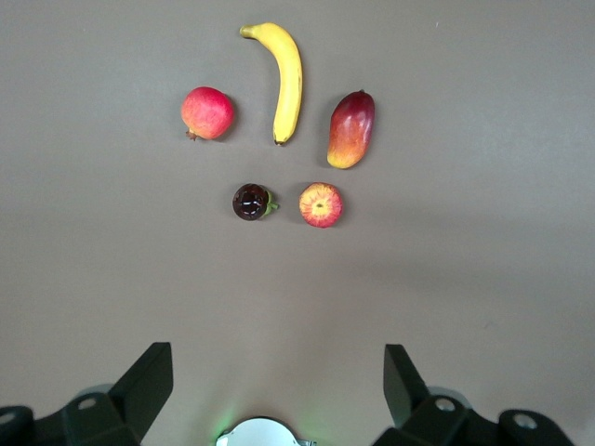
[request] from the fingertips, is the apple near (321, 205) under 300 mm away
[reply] No
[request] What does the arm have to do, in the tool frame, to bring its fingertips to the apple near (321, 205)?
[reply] Right: 42 mm, up: 60 mm, forward: 413 mm
